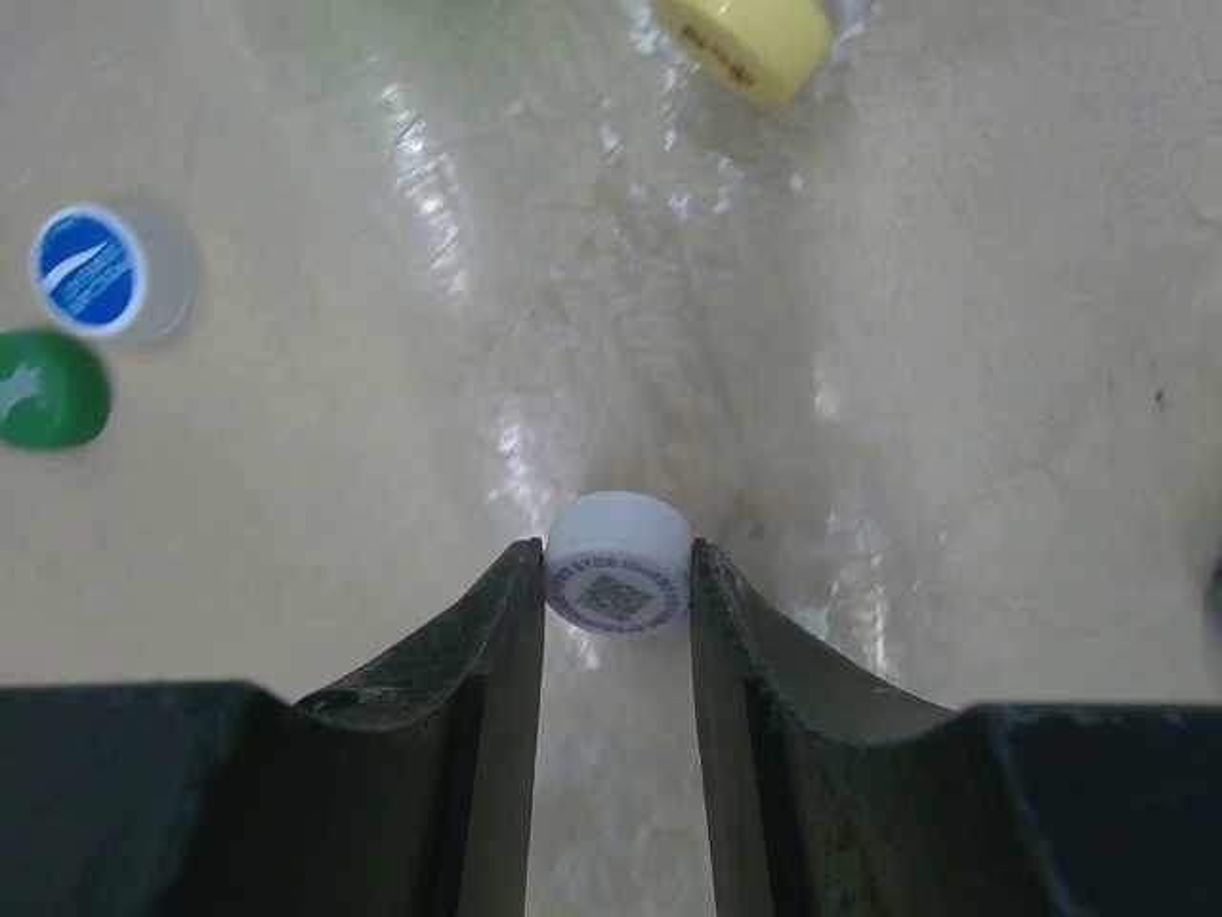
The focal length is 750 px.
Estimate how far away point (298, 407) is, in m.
0.182
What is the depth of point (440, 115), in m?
0.164
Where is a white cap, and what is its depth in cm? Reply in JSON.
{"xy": [617, 558], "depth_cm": 13.5}
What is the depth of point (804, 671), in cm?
8.3
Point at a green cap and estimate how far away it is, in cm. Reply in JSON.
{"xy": [52, 381], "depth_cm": 17.6}
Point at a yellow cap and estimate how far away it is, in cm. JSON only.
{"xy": [760, 46], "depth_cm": 11.4}
